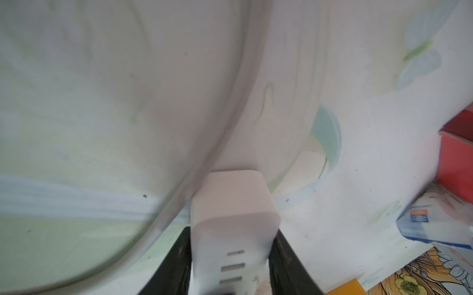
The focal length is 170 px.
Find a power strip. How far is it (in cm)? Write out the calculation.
Pixel: (230, 204)
Edges: (191, 232), (277, 232)
Apparent span = 277 − 191 = 86 px
True span ≈ 4.0 cm
Distance = focal length × true span / apparent span = 170 × 4.0 / 86 = 7.9 cm
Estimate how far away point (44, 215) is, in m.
0.071
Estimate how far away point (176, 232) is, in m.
0.101
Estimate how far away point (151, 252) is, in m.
0.104
